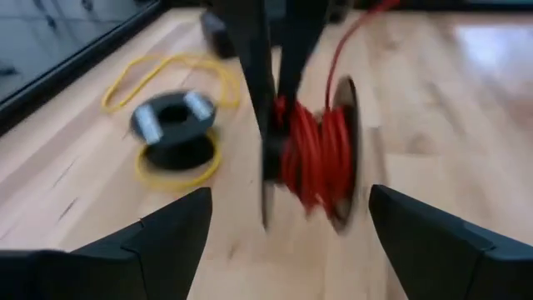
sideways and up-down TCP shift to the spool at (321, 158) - Right by 1.0 centimeters, up by 1.7 centimeters
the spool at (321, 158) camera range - 10.5 centimeters
